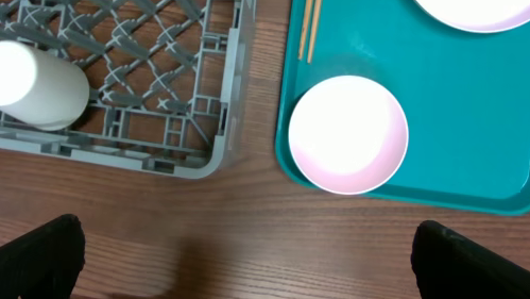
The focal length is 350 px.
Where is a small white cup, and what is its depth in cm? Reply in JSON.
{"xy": [26, 81], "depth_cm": 28.2}
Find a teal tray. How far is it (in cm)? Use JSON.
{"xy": [476, 84], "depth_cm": 38.8}
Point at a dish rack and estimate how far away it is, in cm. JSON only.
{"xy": [150, 47], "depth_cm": 40.3}
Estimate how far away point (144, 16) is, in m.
0.389
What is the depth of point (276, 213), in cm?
39.8
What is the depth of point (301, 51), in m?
0.396
